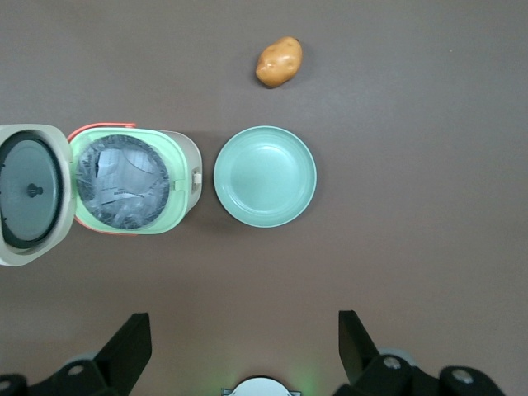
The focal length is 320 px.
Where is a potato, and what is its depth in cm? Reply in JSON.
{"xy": [280, 62], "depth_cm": 54.5}
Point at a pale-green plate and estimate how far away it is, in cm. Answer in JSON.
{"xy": [264, 175], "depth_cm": 63.1}
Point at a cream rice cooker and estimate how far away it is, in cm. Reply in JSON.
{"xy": [133, 186], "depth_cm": 46.1}
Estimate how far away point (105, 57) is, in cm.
60.1
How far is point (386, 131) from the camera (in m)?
0.617
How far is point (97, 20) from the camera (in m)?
0.588
